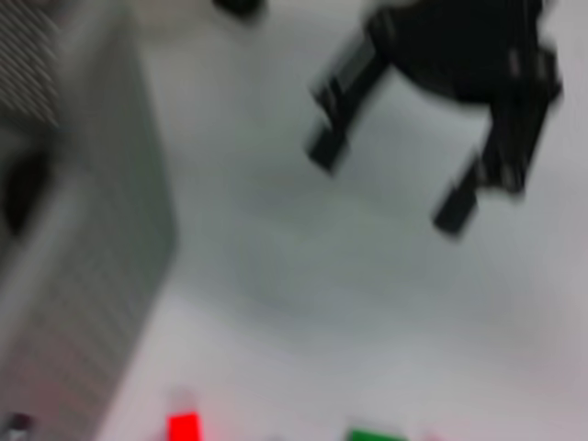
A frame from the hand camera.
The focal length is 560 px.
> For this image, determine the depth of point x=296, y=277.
34.5 cm
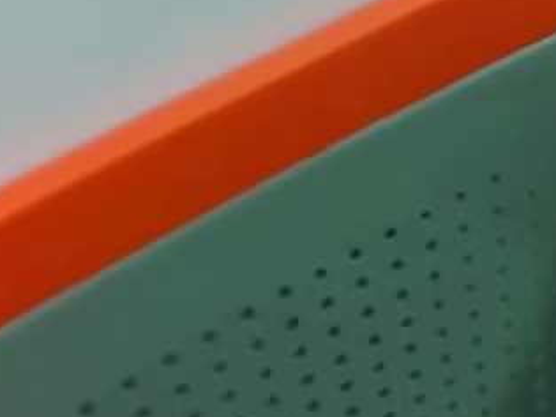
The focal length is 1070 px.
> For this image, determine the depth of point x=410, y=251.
25.3 cm
